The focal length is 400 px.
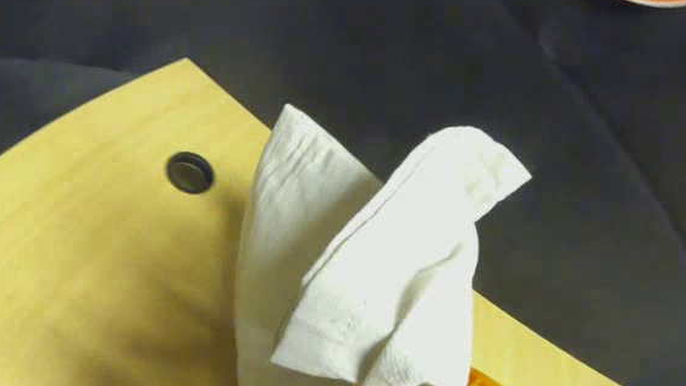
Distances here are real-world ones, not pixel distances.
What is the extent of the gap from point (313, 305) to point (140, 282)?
268mm

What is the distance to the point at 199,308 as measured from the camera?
0.343 meters

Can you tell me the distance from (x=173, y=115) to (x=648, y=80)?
50.8cm

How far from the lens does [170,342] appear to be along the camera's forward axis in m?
0.306

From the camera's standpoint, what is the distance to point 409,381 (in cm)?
11.1

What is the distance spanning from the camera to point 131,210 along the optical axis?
1.178ft

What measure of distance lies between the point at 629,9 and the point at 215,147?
0.457 metres

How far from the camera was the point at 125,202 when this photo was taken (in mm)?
360

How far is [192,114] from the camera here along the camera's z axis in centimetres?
46.6

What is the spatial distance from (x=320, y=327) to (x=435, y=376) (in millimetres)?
45

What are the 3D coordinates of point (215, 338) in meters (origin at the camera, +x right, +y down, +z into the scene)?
(-0.128, 0.151, 0.335)

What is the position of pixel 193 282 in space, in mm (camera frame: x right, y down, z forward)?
(-151, 96, 357)

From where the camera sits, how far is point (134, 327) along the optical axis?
0.967ft

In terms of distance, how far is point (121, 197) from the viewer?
36.0 cm

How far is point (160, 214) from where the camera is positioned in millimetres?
379

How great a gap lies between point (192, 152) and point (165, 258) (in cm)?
15.0

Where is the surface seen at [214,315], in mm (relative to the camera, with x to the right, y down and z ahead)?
(-130, 129, 347)
